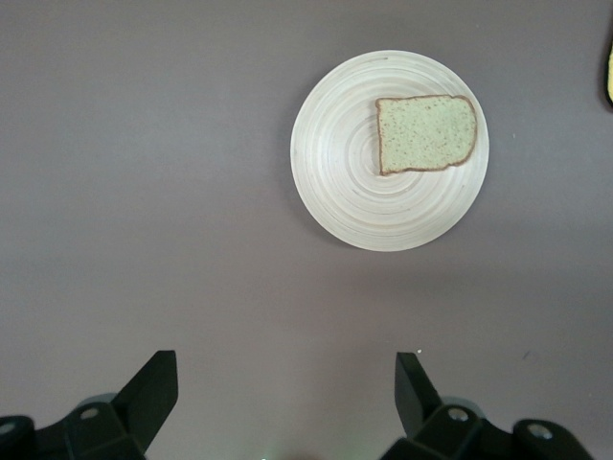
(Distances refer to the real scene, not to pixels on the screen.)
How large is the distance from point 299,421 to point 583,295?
0.549 metres

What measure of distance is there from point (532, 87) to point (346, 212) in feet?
1.163

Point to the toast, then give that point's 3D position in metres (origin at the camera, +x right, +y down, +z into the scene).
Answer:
(425, 134), at (0.178, -0.152, 0.566)

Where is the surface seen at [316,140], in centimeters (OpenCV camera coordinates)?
(1.1, -14.8, 58.6)

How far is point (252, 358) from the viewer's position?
671 mm

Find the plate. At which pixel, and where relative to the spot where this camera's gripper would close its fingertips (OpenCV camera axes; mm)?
[354, 183], offset (84, -145, 441)

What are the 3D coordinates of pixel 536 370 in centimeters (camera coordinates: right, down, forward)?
(40.5, 24.2, 65.5)

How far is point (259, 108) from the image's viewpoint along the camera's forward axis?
1.989 feet

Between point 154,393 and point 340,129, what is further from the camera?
point 340,129

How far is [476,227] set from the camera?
62.4 cm

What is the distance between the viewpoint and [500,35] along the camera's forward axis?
0.575 metres

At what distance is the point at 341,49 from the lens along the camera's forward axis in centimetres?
59.0

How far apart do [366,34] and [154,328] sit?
0.617 m

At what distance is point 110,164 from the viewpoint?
2.050 feet

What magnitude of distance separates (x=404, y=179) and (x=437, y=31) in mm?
237

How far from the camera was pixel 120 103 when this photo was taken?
0.609 m

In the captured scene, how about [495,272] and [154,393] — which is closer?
[154,393]

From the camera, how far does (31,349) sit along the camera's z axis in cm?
68.5

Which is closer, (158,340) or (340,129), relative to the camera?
(340,129)
